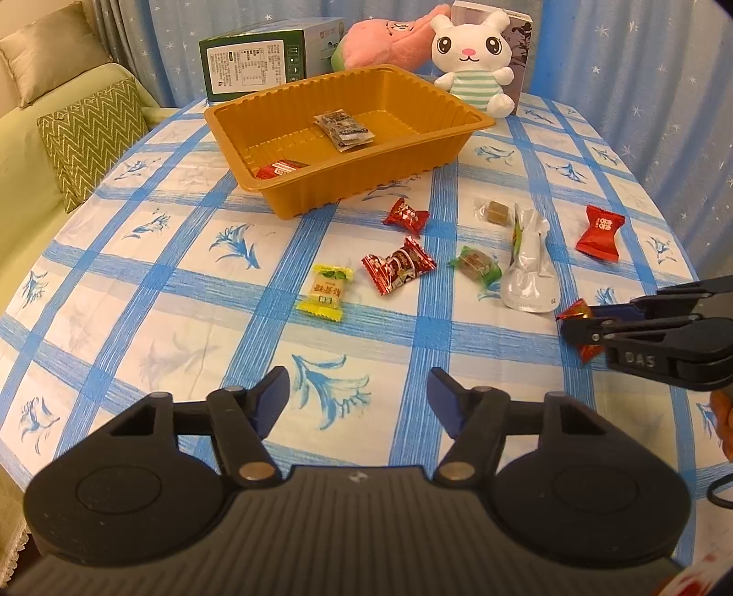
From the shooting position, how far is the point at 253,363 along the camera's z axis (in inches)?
8.77

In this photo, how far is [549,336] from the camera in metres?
0.233

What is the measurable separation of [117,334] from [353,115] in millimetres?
401

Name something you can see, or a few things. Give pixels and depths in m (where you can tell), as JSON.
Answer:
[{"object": "brown plastic tray", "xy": [463, 137], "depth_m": 0.330}, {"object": "white plush rabbit", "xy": [474, 60], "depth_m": 0.393}, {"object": "green box", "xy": [270, 57], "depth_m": 0.456}, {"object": "small red snack", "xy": [281, 168]}, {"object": "grey packet", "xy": [344, 129], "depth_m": 0.373}, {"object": "silver pouch", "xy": [526, 271], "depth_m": 0.252}]

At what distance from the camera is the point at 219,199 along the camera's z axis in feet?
1.106

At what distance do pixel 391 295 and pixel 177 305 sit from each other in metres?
0.173

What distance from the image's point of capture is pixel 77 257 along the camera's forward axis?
286mm

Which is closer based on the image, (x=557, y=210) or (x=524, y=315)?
(x=524, y=315)

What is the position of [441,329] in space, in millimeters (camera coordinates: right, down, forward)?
(60, 28, 240)

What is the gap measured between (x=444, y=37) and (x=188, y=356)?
20.73 inches

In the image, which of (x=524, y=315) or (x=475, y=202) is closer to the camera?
(x=524, y=315)

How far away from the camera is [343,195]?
32.5 cm

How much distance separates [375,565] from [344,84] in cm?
48.6

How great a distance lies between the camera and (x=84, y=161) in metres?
0.797

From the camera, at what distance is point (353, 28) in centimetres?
49.6

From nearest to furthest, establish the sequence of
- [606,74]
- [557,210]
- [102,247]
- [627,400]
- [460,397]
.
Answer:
1. [460,397]
2. [627,400]
3. [102,247]
4. [557,210]
5. [606,74]

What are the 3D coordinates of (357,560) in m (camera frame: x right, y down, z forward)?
(0.000, 0.040, 0.039)

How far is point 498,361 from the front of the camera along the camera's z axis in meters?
0.222
